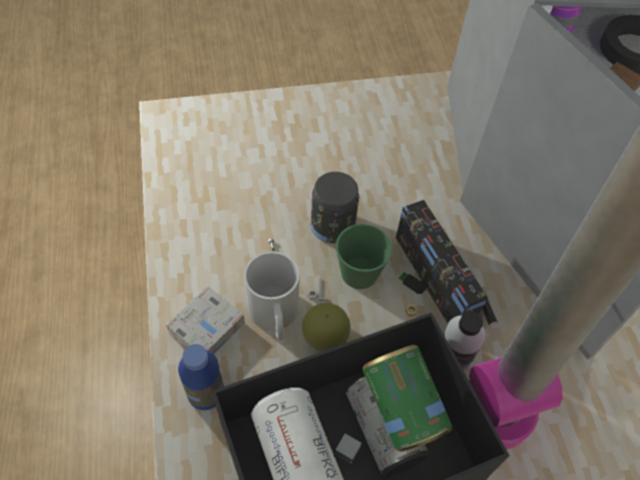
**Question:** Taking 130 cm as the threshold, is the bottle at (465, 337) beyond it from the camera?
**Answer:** No

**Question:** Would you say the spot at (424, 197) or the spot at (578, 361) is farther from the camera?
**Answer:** The spot at (424, 197), it's more distant.

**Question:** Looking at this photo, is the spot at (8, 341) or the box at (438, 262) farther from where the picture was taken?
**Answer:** The spot at (8, 341) is the more distant one.

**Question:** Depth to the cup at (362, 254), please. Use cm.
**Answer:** Maybe 105.1 cm.

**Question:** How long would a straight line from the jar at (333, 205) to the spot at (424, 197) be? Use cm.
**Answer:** It comes to 21.4 cm.

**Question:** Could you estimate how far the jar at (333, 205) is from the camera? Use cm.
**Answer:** Somewhere near 98.9 cm.

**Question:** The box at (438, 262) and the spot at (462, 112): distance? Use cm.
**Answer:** The distance is about 32.9 cm.

